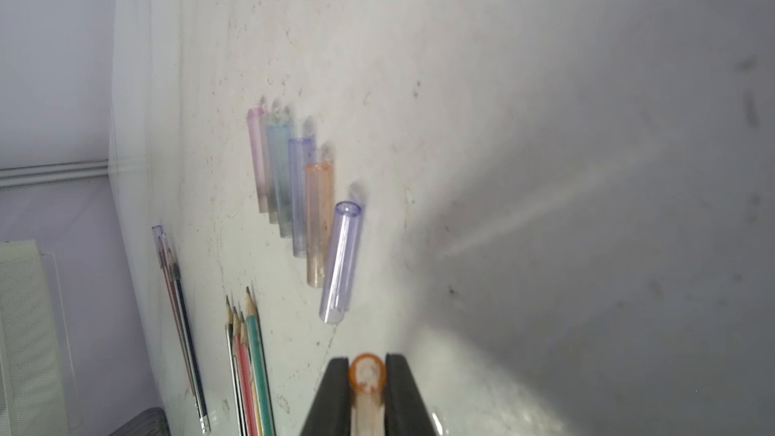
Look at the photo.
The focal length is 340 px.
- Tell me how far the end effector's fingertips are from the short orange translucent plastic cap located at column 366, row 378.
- Approximately 0.4 in
